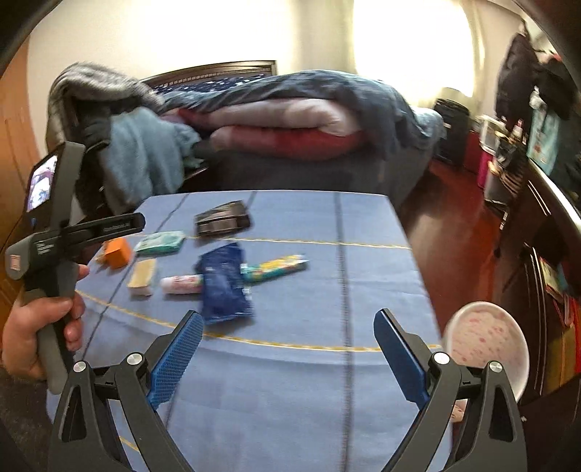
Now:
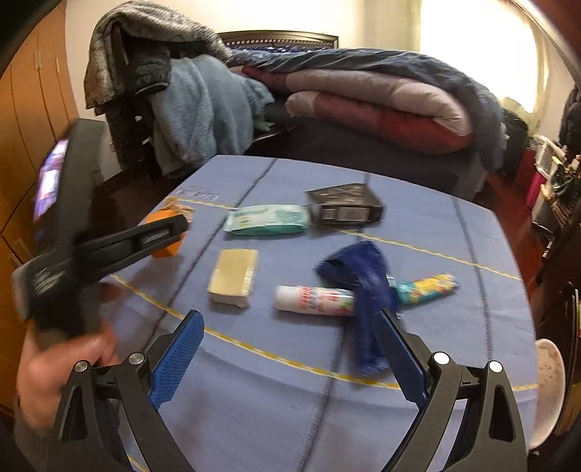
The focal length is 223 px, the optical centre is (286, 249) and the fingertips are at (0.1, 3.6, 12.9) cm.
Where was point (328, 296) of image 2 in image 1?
[188, 279]
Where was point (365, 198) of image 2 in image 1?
[232, 211]
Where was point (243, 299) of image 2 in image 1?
[146, 289]
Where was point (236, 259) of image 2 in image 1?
[144, 266]
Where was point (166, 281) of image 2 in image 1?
[108, 285]
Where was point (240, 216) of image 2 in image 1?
[144, 241]
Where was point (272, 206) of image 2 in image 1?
[165, 232]
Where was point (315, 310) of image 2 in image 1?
[182, 290]
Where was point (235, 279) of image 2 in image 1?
[141, 277]
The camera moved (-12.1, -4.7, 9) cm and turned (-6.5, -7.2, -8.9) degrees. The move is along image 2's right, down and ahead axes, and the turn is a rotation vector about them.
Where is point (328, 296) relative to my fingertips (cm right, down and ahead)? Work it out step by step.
Match in image 1: (188, 279)
Lens distortion: too large to triangulate
Depth by eye: about 17.4 cm
Right of the camera = (x - centre x) * depth / focal length = (328 - 286) * 17.4 / 223 = 3.3 cm
Down from the camera = (y - centre y) * depth / focal length = (296 - 249) * 17.4 / 223 = 3.7 cm
Offset = (right, down, depth) - fingertips = (3.3, 3.7, 17.4) - (0.1, 3.6, 12.9) = (3.2, 0.1, 4.5) cm
Between the fingers? no
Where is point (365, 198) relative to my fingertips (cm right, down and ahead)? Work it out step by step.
Match in image 1: (232, 211)
Lens distortion: small
Corrected for the turn = (232, 211) rotated by (6.5, 7.2, 8.9) degrees = (268, 180)
Parallax in x = 268 - 365 = -97 px
Pixels from centre = 268 - 286 = -18 px
Depth = (focal length * move right - pixels from centre * move ahead) / parallax = (223 * (-12.1) - (-18) * 9) / (-97) = (-2698.3 - (-162)) / (-97) = -2536.3 / (-97) = 26.1 cm
Right of the camera: about 9.8 cm
Down from the camera: about -6.4 cm
Offset = (right, down, depth) - fingertips = (9.8, -6.4, 26.1) - (0.1, 3.6, 12.9) = (9.7, -10.0, 13.2) cm
Between the fingers? no
